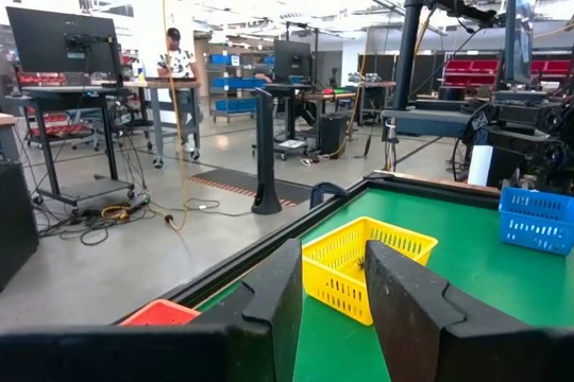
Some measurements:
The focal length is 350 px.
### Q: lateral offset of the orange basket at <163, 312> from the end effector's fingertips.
13.1 cm to the left

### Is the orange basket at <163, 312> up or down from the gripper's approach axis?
down

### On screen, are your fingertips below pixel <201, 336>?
no

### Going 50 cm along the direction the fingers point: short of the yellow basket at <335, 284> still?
no

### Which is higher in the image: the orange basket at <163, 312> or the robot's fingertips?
the robot's fingertips

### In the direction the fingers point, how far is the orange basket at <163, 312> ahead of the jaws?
14.4 cm

